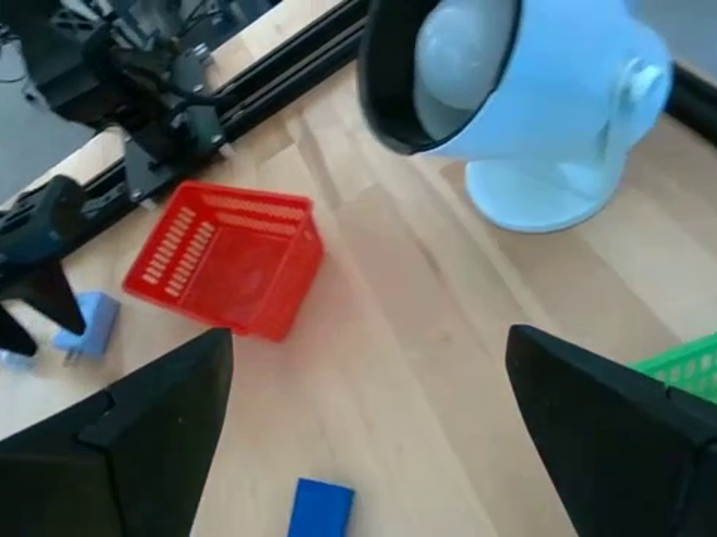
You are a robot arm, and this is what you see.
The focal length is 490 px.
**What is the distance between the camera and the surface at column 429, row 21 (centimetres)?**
Approximately 25 centimeters.

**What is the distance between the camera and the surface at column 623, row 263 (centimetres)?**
Approximately 31 centimeters.

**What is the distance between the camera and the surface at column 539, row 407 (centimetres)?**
Approximately 9 centimeters.

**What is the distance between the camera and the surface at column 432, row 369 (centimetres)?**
Approximately 33 centimeters.

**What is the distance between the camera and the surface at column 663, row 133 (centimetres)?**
Approximately 34 centimeters.

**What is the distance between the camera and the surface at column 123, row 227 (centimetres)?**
Approximately 53 centimeters.

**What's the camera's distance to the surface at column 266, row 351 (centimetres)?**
Estimated at 38 centimeters.

